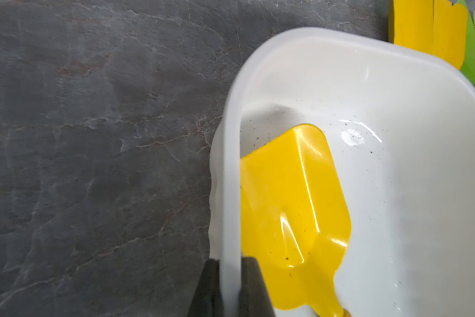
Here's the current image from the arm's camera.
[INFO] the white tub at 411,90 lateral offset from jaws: 0.11m to the right
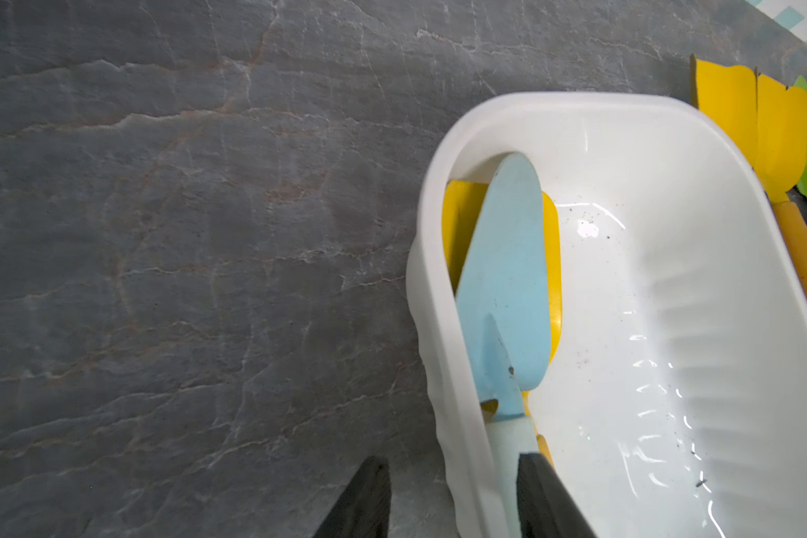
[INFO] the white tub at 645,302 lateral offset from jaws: 0.12m to the right
